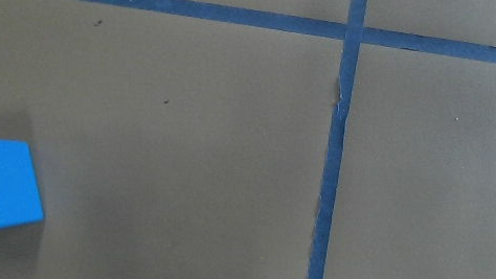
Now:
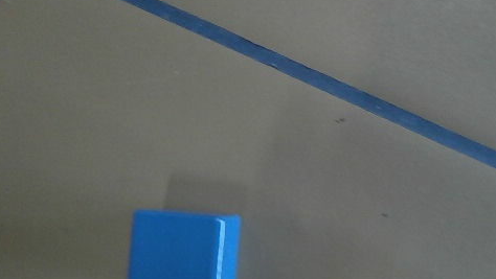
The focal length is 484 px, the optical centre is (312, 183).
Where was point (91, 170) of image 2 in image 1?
out of view
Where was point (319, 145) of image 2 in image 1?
[85, 52]
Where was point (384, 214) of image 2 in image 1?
[166, 100]
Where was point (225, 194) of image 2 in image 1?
[9, 124]
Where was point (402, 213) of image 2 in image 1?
[181, 94]
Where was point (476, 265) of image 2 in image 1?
[264, 123]
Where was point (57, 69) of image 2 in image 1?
out of view
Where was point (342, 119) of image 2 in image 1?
[99, 21]
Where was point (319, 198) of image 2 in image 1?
[99, 102]
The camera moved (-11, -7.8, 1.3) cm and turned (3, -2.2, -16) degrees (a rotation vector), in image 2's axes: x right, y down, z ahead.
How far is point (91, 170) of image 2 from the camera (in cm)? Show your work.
Match in image 1: out of view, so can't triangulate
Estimated depth ≈ 30.6 cm
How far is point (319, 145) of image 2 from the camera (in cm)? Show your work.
Match in image 1: (85, 52)
Lens distortion: small
Corrected for the turn = (85, 52) rotated by (-3, 2.2, 16) degrees = (150, 27)
Shift in x = 150 − 319 = -169 px
Pixels from centre = 150 − 312 = -162 px
Depth = (focal length × move right − pixels from centre × move ahead) / shift = (484 × (-11) − (-162) × 1.3) / (-169) = (-5324 − (-210.6)) / (-169) = -5113.4 / (-169) = 30.3 cm
